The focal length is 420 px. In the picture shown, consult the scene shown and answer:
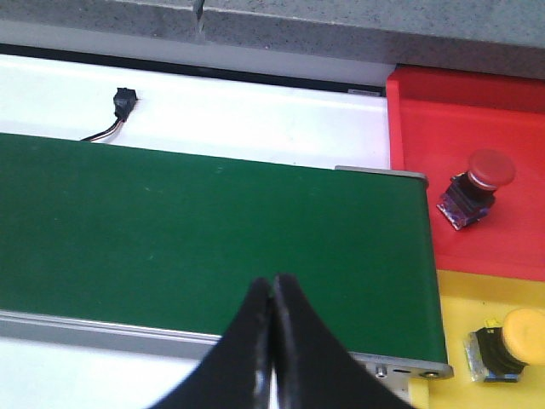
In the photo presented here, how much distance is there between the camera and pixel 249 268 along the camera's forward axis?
0.296 m

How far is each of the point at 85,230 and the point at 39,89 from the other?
258 millimetres

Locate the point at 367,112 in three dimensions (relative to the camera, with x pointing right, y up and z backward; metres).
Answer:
(0.107, 0.096, -0.482)

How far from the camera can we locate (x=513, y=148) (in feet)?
1.499

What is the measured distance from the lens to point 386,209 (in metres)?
0.326

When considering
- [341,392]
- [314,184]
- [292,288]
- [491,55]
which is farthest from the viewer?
[491,55]

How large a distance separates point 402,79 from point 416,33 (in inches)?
2.44

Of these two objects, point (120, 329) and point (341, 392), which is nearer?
point (341, 392)

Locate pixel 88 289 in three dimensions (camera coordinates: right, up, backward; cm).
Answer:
(-12.6, -6.3, -28.4)

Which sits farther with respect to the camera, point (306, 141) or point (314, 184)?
point (306, 141)

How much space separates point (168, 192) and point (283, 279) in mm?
236

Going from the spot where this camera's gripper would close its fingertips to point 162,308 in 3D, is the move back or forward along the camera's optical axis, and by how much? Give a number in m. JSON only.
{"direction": "forward", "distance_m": 0.162}

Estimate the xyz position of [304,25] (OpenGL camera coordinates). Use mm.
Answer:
(30, 172, -425)

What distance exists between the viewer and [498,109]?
1.588 ft

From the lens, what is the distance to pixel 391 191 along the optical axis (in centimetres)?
33.5

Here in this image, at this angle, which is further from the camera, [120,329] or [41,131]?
[41,131]

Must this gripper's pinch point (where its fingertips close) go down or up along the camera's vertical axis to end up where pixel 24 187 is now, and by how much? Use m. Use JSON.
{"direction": "up", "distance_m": 0.039}

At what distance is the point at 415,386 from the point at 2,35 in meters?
0.575

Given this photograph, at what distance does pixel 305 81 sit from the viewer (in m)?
0.505

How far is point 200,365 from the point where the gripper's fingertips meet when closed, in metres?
0.046

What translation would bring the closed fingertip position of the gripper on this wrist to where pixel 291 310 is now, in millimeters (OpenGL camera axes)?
(3, 7, 26)

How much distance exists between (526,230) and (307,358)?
39.9 centimetres

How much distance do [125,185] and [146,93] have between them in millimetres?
190

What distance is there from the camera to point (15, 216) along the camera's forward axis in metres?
0.314

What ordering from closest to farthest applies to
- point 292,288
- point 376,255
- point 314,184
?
point 292,288, point 376,255, point 314,184

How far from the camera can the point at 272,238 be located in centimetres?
31.0

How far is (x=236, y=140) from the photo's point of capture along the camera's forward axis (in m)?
0.450
